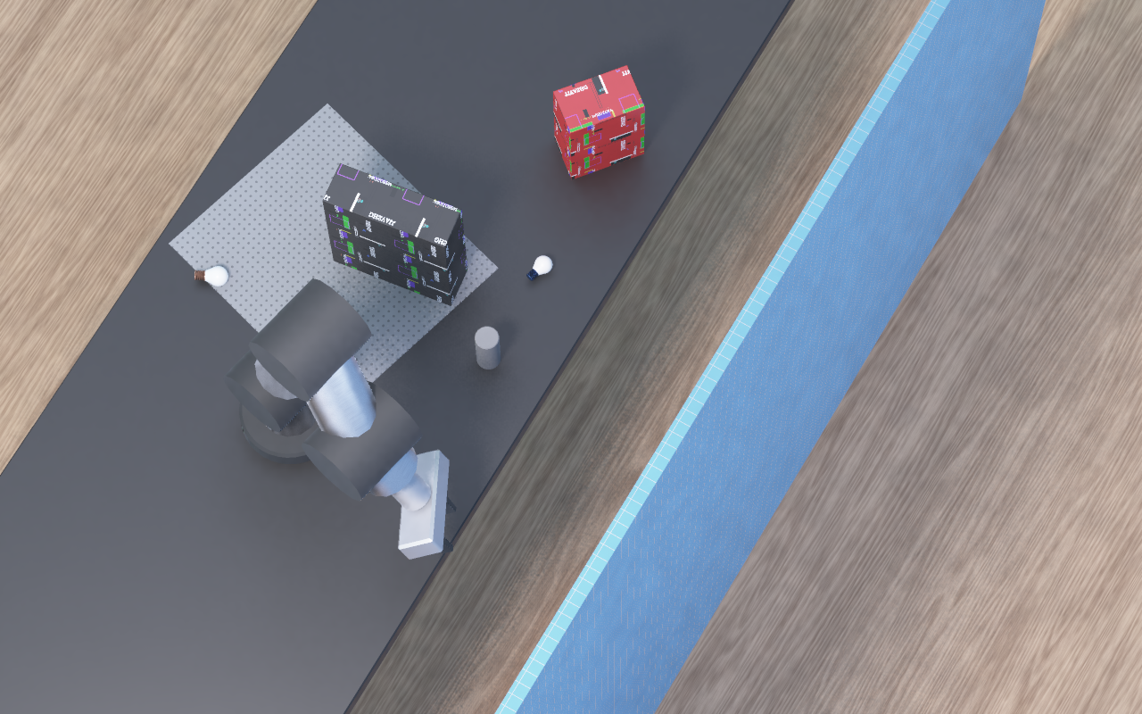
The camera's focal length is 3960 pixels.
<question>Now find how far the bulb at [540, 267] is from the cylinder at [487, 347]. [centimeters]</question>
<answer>16</answer>
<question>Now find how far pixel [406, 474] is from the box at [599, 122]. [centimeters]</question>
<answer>58</answer>
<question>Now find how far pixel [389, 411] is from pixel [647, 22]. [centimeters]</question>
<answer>83</answer>
